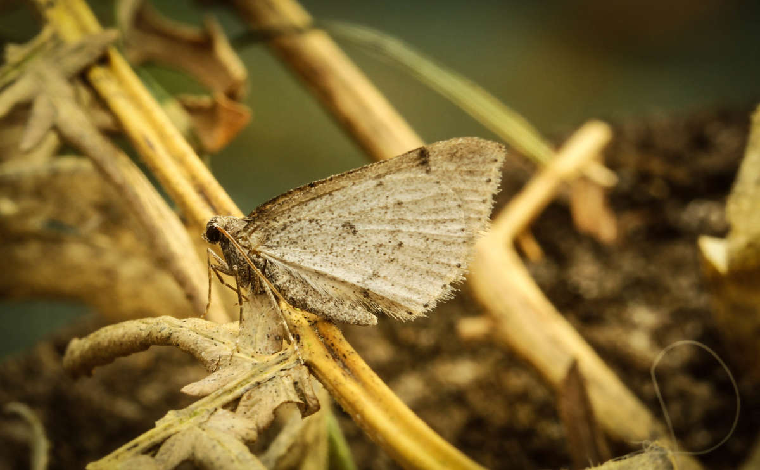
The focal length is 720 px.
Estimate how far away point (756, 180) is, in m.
0.05
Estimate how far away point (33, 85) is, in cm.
4.6
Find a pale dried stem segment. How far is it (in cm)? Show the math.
Location: (185, 341)
Opposite edges: (71, 371), (296, 364)
Apparent size = sqrt((296 - 71)**2 + (371 - 364)**2) = 225 px
Actual size ~ 1.1 cm
Distance from the camera = focal length * actual size / apparent size = 720 * 1.1 / 225 = 3.5 cm
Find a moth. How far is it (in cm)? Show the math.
Location: (367, 234)
Opposite edges: (216, 270), (497, 188)
Apparent size = sqrt((497 - 216)**2 + (270 - 188)**2) = 293 px
Actual size ~ 1.6 cm
Distance from the camera = focal length * actual size / apparent size = 720 * 1.6 / 293 = 3.9 cm
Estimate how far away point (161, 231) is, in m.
0.04
